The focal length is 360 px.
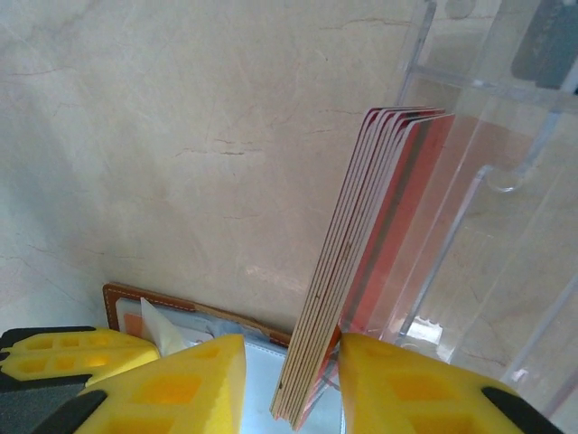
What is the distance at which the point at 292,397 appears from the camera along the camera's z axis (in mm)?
90

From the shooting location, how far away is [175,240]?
0.543 feet

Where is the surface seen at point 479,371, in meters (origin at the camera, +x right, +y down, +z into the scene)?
(0.073, 0.057, 0.132)

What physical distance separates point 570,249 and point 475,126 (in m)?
0.048

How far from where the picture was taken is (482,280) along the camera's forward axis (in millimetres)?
120

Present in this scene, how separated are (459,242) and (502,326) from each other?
1.36 inches

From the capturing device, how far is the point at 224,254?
0.158 metres

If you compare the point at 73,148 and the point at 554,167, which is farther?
the point at 73,148

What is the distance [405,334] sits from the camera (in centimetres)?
13.8

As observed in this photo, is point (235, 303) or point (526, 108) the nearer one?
point (526, 108)

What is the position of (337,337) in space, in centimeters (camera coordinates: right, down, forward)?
(1.3, 3.0, 8.8)

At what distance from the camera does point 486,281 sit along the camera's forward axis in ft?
0.393

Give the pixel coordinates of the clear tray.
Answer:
[470, 208]

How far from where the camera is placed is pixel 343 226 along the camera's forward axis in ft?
0.250

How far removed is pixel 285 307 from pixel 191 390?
8.7cm

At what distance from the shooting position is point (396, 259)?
0.423ft

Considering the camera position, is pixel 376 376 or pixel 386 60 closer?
pixel 376 376

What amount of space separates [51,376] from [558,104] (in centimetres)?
20.1
